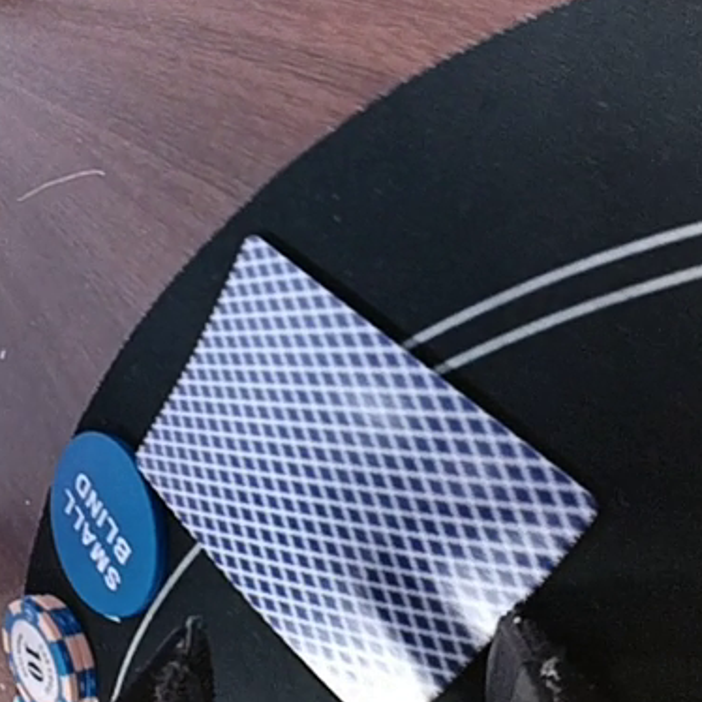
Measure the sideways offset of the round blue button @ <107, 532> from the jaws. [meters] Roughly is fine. 0.06 meters left
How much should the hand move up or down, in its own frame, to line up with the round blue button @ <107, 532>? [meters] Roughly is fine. 0.02 meters down
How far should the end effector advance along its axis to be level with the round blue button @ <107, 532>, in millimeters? Approximately 49 millimeters
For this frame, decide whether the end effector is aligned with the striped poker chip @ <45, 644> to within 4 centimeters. No
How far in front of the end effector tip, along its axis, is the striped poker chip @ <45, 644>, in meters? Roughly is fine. Approximately 0.04 meters
